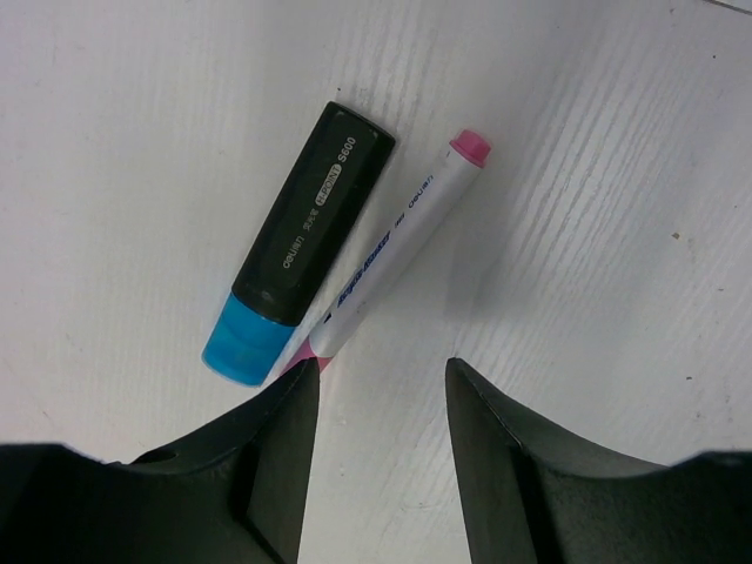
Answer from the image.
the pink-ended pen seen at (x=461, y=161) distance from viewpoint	14.1 centimeters
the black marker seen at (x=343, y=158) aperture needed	2.6 centimeters
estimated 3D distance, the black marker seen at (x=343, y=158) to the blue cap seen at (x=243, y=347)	7.6 centimeters
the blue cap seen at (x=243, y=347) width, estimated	2.5 centimeters
